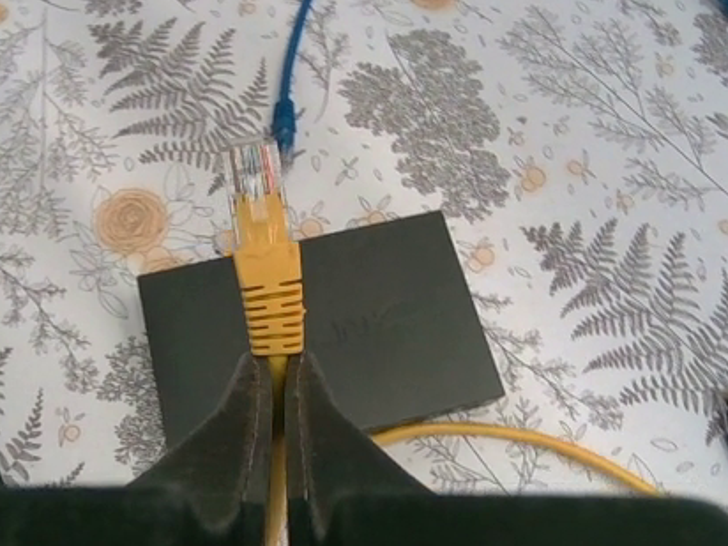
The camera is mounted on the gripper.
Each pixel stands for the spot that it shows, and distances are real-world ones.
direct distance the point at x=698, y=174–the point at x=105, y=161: 0.339 m
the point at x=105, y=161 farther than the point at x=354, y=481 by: 0.298 m
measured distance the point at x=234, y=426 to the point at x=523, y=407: 0.279 m
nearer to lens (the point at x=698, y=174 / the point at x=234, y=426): The point at x=234, y=426
